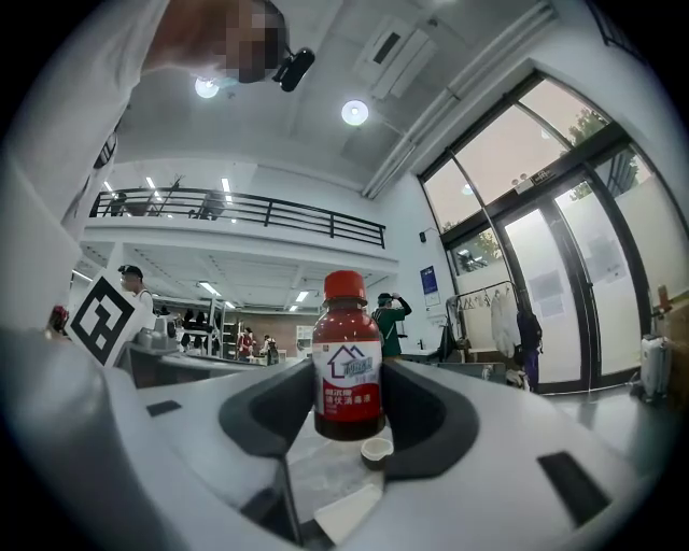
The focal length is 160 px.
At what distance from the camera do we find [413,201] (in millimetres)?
3136

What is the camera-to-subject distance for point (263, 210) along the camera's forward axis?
276.6 cm

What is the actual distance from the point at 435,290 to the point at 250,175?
4694 mm

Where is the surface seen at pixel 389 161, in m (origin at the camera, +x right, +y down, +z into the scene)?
(0.951, -2.690, 3.190)

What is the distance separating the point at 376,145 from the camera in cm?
350.4

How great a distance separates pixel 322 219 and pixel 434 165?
276.4 centimetres

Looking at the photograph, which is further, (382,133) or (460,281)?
(382,133)

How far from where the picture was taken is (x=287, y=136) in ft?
10.089

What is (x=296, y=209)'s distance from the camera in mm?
3091

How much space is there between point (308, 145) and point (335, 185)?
1.265 metres

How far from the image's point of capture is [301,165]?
3.456 m

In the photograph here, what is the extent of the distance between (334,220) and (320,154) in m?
2.106

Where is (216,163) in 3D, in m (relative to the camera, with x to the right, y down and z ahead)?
(-3.070, -2.749, 2.729)

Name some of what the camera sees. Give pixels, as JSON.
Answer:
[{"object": "bottle", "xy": [347, 361]}]

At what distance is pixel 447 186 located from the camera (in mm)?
2655

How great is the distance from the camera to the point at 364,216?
3868 mm

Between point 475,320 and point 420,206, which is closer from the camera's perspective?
point 475,320

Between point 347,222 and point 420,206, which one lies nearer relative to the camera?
point 420,206
